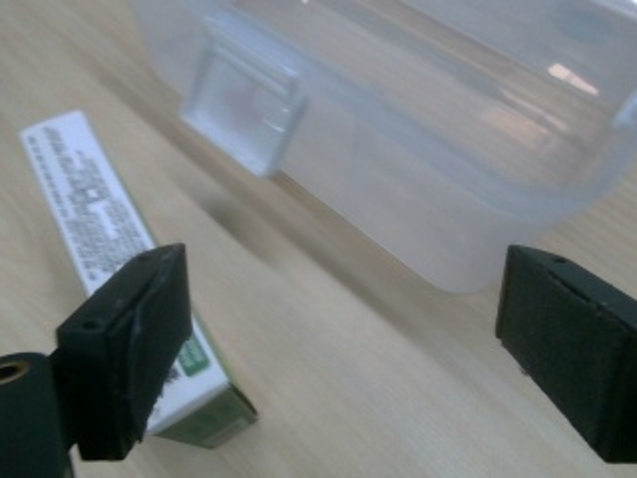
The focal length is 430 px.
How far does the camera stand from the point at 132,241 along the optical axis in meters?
0.15

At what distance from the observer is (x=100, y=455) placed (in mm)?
67

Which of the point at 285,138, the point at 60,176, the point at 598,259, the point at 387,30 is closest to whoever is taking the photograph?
the point at 60,176

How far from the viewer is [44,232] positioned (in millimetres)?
260

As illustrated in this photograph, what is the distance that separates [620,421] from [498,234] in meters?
0.13

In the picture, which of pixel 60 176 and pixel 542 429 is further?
pixel 542 429

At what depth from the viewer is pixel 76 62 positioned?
33.3cm

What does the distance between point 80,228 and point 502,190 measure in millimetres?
163

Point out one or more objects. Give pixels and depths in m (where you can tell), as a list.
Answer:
- clear box (438, 140)
- carton (96, 218): 0.159 m

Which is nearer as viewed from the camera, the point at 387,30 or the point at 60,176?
the point at 60,176

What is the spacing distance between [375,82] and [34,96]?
10.12 inches

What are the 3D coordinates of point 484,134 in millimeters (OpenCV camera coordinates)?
(119, -75, 315)

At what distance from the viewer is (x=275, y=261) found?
0.844 feet

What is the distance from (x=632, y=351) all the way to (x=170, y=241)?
0.24 metres

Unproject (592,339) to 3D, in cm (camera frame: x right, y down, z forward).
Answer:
(4.5, 1.7, 7.2)

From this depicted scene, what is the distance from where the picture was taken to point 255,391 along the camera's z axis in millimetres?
221

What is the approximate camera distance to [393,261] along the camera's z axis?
26.2 cm

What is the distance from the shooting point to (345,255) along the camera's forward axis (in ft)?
0.86
